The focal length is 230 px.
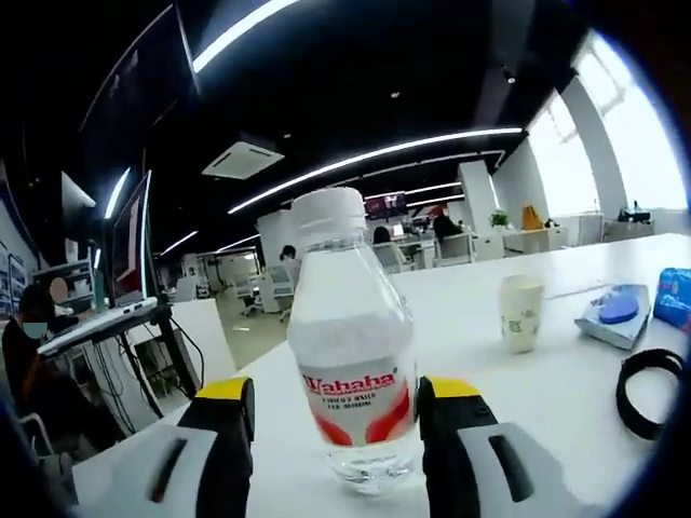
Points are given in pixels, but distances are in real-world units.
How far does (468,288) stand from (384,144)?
396.2 cm

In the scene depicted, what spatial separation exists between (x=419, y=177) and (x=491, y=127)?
232.6 centimetres

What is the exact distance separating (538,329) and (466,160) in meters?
5.912

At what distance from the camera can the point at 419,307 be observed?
0.513 meters

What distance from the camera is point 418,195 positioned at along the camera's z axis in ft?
16.981

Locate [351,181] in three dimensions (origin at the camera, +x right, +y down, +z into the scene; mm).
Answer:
(173, -2187, 5191)

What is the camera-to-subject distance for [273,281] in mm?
3731

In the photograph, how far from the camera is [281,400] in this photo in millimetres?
240

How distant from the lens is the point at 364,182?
5245 millimetres

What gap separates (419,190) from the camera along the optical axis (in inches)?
202.23

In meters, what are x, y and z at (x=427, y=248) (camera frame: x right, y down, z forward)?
(1.073, -0.322, 2.842)

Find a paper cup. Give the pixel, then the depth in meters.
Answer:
(522,312), 0.197 meters

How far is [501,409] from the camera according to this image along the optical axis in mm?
139

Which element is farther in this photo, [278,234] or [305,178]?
[278,234]

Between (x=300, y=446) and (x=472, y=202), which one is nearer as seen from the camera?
(x=300, y=446)

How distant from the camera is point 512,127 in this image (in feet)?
9.431

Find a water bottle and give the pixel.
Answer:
[353, 343]

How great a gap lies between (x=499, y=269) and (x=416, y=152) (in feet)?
15.195

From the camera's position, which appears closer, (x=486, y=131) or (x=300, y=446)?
(x=300, y=446)
